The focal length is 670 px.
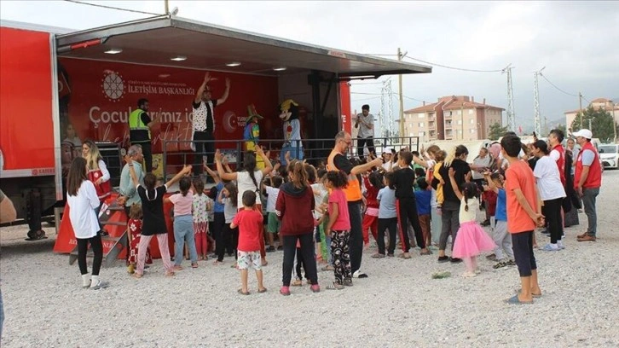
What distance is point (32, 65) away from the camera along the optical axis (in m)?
10.1

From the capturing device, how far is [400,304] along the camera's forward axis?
6.80 m

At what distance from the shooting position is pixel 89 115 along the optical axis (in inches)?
484

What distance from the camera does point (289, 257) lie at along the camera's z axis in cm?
757

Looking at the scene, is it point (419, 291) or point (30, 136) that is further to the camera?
point (30, 136)

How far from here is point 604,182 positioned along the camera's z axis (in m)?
26.5

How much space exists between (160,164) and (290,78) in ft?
15.8

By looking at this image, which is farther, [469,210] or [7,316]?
[469,210]

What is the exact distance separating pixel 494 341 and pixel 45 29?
827 centimetres

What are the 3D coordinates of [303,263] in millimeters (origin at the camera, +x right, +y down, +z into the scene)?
(-76, 1065, 7906)

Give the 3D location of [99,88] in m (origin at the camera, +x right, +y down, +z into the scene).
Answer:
(-3.95, -1.61, 12.54)

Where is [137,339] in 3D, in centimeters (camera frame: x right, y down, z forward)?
(-153, 147, 594)

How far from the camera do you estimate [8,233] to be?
53.9 ft

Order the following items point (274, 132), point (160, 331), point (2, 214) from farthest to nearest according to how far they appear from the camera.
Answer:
point (274, 132) → point (160, 331) → point (2, 214)

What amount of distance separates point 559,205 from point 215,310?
5461 mm

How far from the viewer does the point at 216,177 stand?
10875 mm

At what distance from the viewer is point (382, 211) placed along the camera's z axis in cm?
985

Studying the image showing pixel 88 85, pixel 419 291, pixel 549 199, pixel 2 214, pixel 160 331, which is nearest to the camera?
pixel 2 214

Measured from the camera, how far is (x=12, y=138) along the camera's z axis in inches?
388

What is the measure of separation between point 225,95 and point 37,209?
478 cm

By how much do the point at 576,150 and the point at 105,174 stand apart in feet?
35.8

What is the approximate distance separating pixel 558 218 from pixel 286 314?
497 cm
